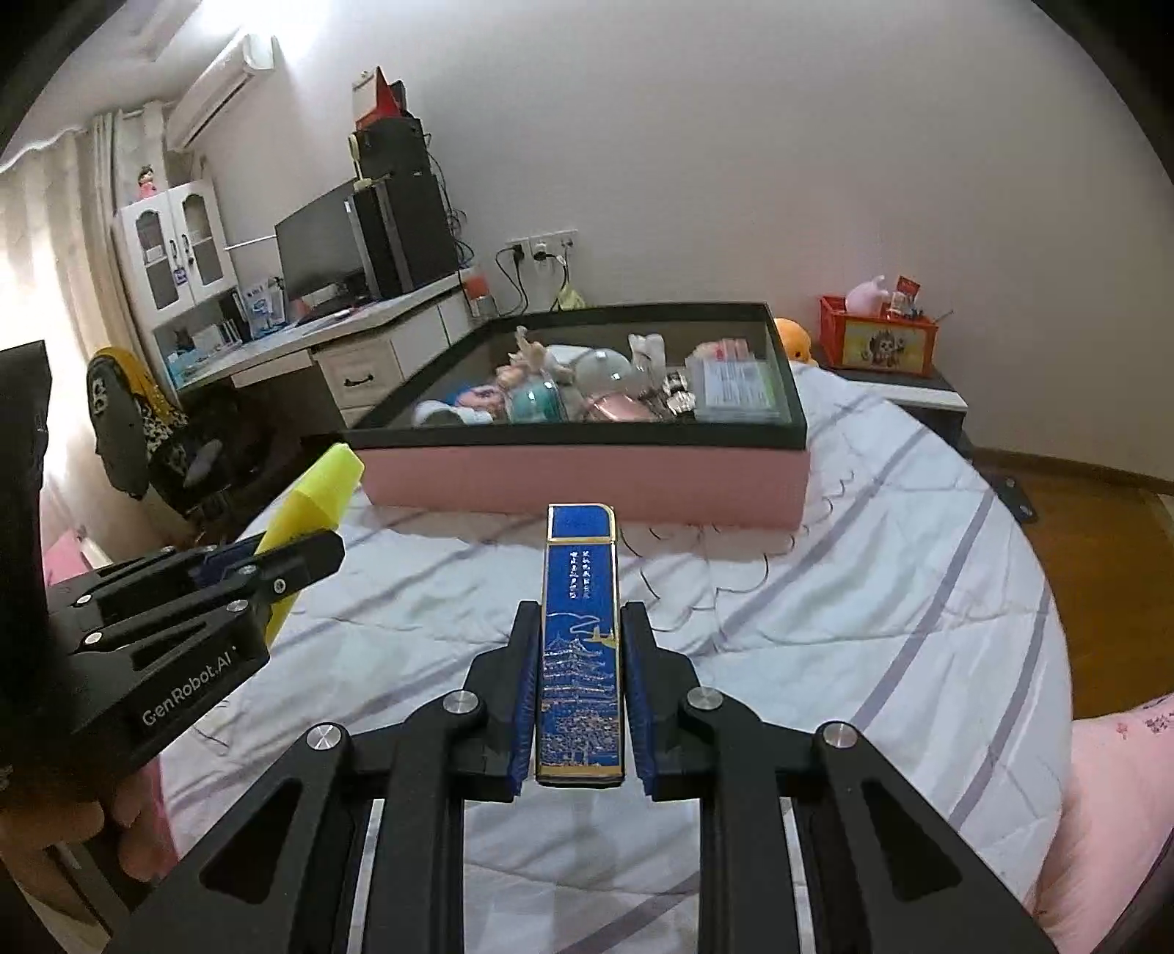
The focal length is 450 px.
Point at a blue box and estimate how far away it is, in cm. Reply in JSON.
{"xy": [580, 700], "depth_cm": 9.1}
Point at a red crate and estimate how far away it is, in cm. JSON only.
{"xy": [899, 346], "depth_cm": 92.6}
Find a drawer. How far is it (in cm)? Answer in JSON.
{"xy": [360, 372], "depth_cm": 109.3}
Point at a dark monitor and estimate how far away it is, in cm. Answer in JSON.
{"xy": [315, 240], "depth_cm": 124.2}
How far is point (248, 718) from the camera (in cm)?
16.0
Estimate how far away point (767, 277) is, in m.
1.127
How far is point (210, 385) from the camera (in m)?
1.468
